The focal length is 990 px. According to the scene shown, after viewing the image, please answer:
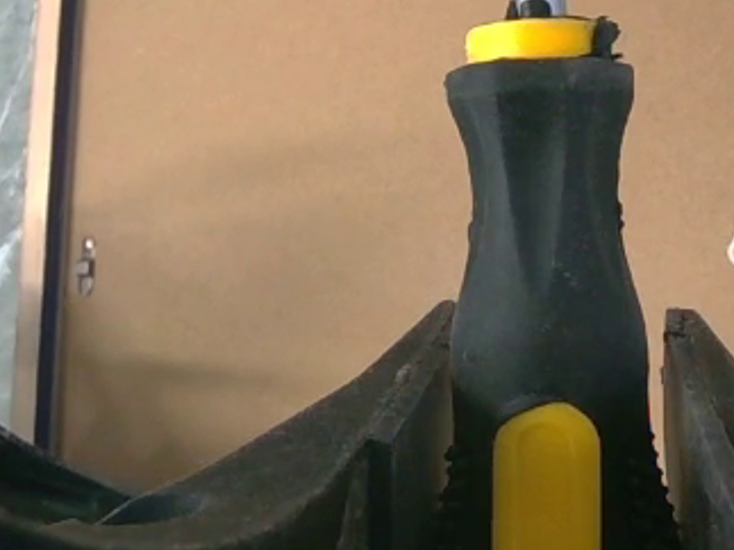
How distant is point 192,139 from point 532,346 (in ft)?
1.04

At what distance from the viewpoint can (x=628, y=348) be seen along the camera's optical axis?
0.356 ft

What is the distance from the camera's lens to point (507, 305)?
4.28 inches

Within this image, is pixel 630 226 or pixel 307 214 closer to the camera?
pixel 630 226

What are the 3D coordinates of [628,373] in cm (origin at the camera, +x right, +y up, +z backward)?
(2.9, -1.1, -10.8)

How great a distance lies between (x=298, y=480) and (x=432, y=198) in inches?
9.87

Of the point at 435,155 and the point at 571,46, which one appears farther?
the point at 435,155

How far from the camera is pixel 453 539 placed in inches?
4.35

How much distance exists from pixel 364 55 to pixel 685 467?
26.9 cm

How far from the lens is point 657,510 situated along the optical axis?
0.11m

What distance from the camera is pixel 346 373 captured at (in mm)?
353

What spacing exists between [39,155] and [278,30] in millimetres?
132

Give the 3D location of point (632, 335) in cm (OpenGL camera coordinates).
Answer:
(3.0, -0.7, -10.9)

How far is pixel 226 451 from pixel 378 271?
0.09 meters

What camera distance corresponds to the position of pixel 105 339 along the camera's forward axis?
43.3 centimetres

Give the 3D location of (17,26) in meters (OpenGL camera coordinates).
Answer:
(-0.157, 0.116, -0.497)

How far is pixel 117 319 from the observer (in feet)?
1.41

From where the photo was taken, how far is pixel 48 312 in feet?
1.48

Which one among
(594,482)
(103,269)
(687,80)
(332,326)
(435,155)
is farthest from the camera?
(103,269)

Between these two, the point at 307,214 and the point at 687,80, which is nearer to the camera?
the point at 687,80

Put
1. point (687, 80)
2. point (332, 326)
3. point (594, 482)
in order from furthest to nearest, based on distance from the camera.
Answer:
point (332, 326)
point (687, 80)
point (594, 482)

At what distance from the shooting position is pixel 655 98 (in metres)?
0.28

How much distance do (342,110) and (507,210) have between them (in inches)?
10.06
